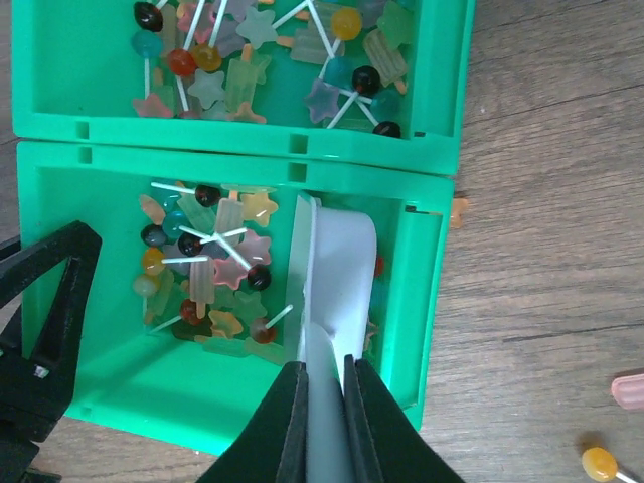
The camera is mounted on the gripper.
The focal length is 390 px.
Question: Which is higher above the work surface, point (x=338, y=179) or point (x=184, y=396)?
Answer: point (x=338, y=179)

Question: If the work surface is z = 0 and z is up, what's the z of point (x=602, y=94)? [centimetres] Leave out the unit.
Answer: 0.0

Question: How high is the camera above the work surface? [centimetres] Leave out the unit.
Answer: 20.8

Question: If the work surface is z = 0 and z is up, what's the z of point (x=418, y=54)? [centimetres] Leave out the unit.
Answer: 4.4

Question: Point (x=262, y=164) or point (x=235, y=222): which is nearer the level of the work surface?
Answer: point (x=235, y=222)

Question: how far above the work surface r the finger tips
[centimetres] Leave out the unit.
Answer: 11.9

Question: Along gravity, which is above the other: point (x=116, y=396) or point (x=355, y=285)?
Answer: point (x=355, y=285)

